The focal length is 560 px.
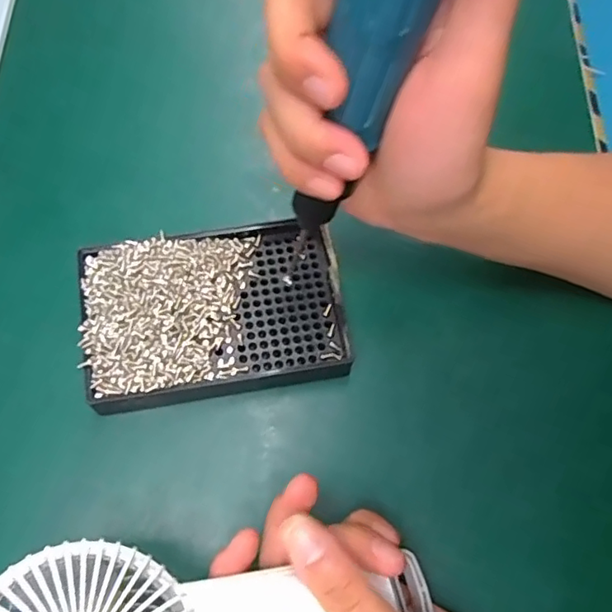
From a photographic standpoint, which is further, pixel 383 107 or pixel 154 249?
pixel 154 249

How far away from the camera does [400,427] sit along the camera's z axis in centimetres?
29.9

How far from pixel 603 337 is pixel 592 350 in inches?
0.43

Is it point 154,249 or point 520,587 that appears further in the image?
point 154,249

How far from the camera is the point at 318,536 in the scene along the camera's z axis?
0.209m

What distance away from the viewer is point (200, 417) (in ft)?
0.985

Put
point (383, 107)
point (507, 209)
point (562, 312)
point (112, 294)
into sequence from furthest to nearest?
point (562, 312) > point (112, 294) > point (507, 209) > point (383, 107)

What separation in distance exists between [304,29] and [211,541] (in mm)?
226

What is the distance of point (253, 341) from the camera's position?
0.299 metres

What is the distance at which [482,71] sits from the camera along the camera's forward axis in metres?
0.192

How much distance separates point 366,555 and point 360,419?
0.289 ft

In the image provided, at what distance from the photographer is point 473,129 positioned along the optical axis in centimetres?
20.4

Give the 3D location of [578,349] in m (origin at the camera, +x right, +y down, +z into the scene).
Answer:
(0.150, 0.025, 0.317)

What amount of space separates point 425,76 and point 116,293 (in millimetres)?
181

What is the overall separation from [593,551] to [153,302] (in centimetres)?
25.4

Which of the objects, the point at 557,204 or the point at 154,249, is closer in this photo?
the point at 557,204

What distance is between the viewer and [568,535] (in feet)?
0.910

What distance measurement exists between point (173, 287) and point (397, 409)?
137 mm

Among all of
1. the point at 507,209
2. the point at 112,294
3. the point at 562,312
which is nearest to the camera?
the point at 507,209

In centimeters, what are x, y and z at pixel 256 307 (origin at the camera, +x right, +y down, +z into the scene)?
(-2.8, 0.2, 30.8)

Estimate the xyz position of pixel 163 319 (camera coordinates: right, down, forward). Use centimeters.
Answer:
(-7.5, 0.8, 29.0)

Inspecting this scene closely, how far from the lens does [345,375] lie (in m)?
0.309

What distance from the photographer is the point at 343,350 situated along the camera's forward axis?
298 mm
